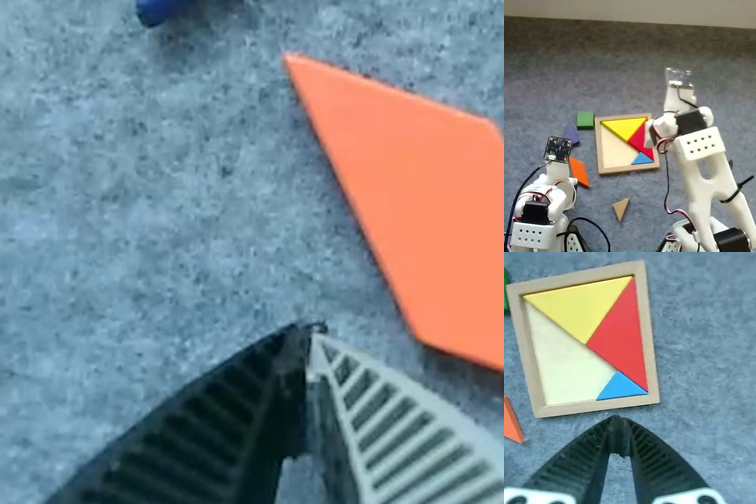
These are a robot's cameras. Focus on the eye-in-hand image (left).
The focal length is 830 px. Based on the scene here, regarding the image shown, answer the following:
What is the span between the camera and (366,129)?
0.400 ft

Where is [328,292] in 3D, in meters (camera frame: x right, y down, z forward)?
(0.012, 0.007, 0.132)

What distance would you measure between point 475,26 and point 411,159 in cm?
2.6

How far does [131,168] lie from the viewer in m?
0.14

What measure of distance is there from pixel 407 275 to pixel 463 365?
19 mm

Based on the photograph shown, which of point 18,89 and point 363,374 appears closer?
point 363,374

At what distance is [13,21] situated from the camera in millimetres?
140

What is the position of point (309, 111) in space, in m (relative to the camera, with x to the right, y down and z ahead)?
(0.009, -0.021, 0.124)

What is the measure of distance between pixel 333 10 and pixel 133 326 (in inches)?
2.38

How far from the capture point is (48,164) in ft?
0.46

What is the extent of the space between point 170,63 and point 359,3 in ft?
0.11

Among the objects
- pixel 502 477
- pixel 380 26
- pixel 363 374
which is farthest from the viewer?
pixel 380 26

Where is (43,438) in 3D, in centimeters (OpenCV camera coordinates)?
(-3.3, 3.0, 14.0)

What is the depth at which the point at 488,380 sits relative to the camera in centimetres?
12.8

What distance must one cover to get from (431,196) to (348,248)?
1.7 cm

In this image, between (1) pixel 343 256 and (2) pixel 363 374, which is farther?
(1) pixel 343 256

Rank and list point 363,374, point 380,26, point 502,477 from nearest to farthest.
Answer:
point 502,477
point 363,374
point 380,26

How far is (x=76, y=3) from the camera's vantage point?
0.455 feet

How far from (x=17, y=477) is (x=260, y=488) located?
2.08 inches

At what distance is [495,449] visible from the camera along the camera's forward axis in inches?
3.70

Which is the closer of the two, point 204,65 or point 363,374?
point 363,374

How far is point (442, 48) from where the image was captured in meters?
0.13

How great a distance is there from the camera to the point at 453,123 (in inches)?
4.72
